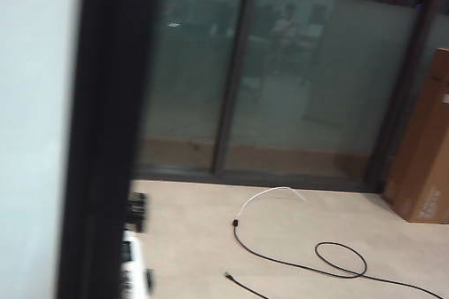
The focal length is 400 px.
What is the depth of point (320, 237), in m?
2.184
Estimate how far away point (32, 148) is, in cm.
20.2
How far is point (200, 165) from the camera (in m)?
2.493
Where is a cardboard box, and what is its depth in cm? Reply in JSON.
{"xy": [431, 140], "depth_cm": 243.5}
